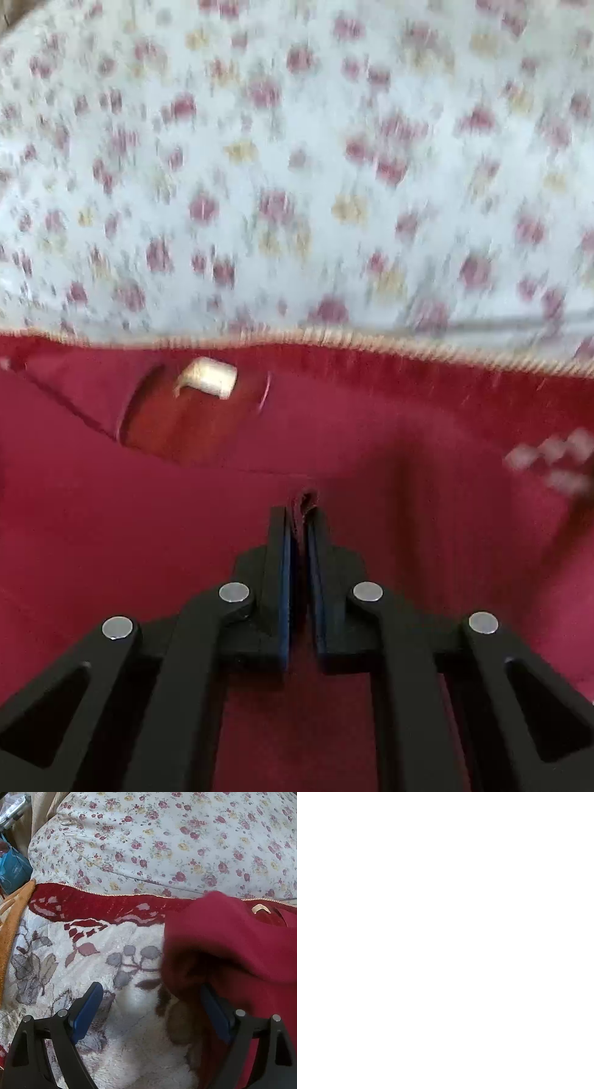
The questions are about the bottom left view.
Which is the more faraway one, the pale floral blanket near (67, 956) or the flowered quilt near (176, 842)? Answer in a sentence. -> From the camera's viewpoint, the farther of the pale floral blanket near (67, 956) and the flowered quilt near (176, 842) is the flowered quilt.
Which is the more faraway one, the spot at (55, 868) or the spot at (247, 846)? Answer in a sentence. -> From the camera's viewpoint, the farther of the spot at (55, 868) and the spot at (247, 846) is the spot at (55, 868).
Which is the more faraway one, the spot at (156, 1043) or the spot at (235, 878)? Answer in a sentence. -> From the camera's viewpoint, the farther of the spot at (156, 1043) and the spot at (235, 878) is the spot at (235, 878).
Which is the more faraway one, the spot at (149, 898) or the spot at (107, 1020)? Answer in a sentence. -> From the camera's viewpoint, the farther of the spot at (149, 898) and the spot at (107, 1020) is the spot at (149, 898).
How far off is the spot at (156, 868) from whoever took this picture (cm)? Answer in a sentence. -> In camera coordinates, the spot at (156, 868) has a depth of 31.3 cm.
What distance separates the flowered quilt near (176, 842) from the pale floral blanket near (67, 956) (cm)? Answer in a sentence. -> The real-world distance between the flowered quilt near (176, 842) and the pale floral blanket near (67, 956) is approximately 35.8 cm.
Estimate the distance that separates the spot at (156, 868) and the spot at (247, 846). Use cm. Reply in plain English. -> Straight-line distance, the spot at (156, 868) to the spot at (247, 846): 25.5 cm.
Estimate the true distance between the spot at (156, 1043) and the spot at (107, 1020). Use cm. Answer in a sentence. -> A string stretched from the spot at (156, 1043) to the spot at (107, 1020) would measure 5.8 cm.
